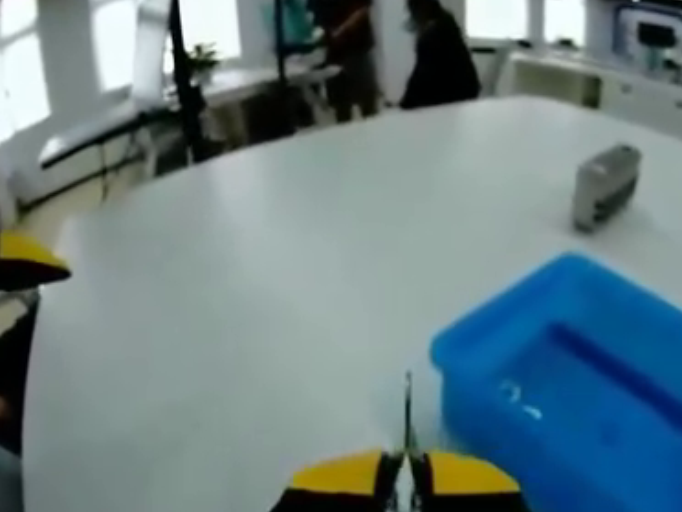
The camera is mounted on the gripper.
Any idea how far point (198, 395) is from the container at (616, 408)? Round it. Answer: approx. 0.25 m
What is the direct line distance between point (646, 472) and point (470, 195)? Round it. Answer: approx. 0.34 m
How far does the container at (616, 408) lie from the point of view of this shot? Round it. Answer: approx. 0.16 m
In this picture, how far from the camera is point (585, 391)? Round it. Answer: approx. 0.18 m
Is point (512, 89) more distant from the camera than 6 m? True or false? Answer: false
i need the depth for point (646, 472)
Round it. Answer: approx. 0.13 m
Find which of point (198, 395) and point (470, 195) lies farther from the camera. Answer: point (470, 195)
